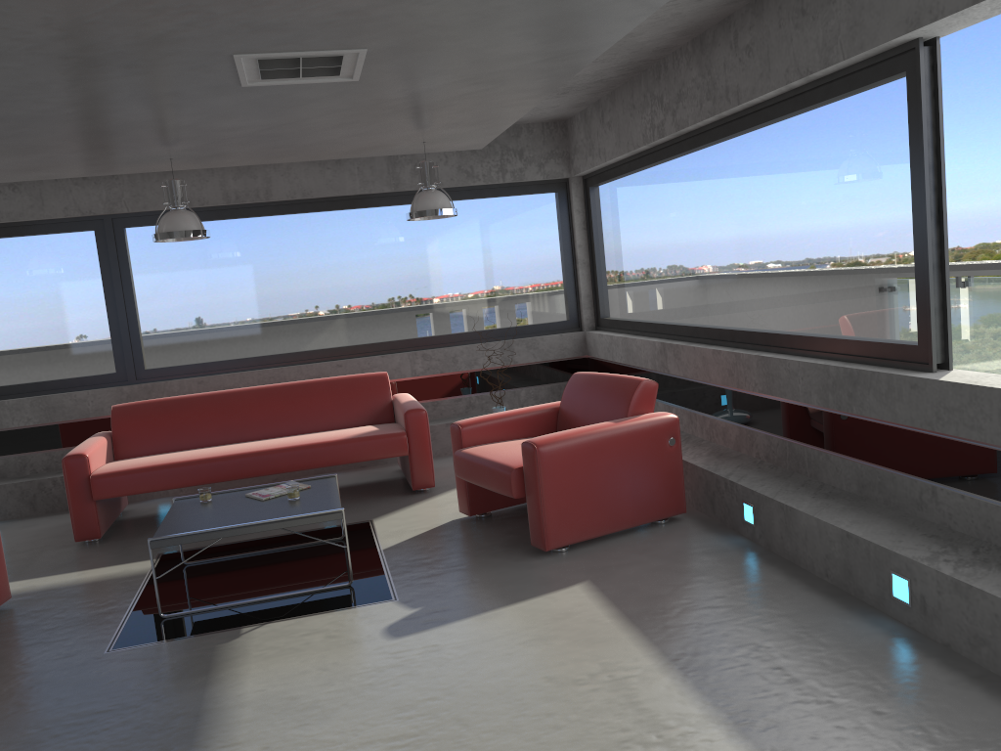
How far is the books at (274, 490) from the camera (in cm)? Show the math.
Edge pixels: (248, 497), (307, 483)
True size ≈ 37.3 cm
Apparent size = √((307 - 248)² + (497 - 483)²) = 61 px
Focal length ≈ 870 px
Distance = focal length × true size / apparent size = 870 × 37.3 / 61 = 532.0 cm
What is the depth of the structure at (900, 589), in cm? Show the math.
Edge pixels: (892, 573), (908, 605)
True size ≈ 15.0 cm
Apparent size = √((908 - 892)² + (605 - 573)²) = 36 px
Distance = focal length × true size / apparent size = 870 × 15.0 / 36 = 362.5 cm
